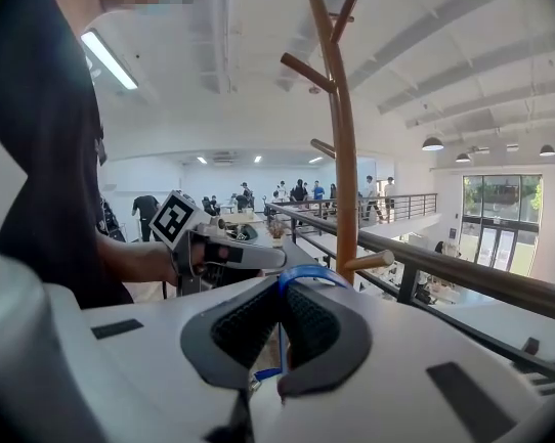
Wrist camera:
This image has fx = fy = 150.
Prompt: Which has more distance from the camera: the point at column 415, row 154 or the point at column 201, row 68? Format: JSON
Response: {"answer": "point at column 415, row 154"}

Prompt: Farther one, the point at column 230, row 142 or the point at column 175, row 258? Format: JSON
Response: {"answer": "point at column 230, row 142"}

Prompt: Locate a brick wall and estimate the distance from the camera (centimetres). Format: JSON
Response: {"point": null, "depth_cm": null}

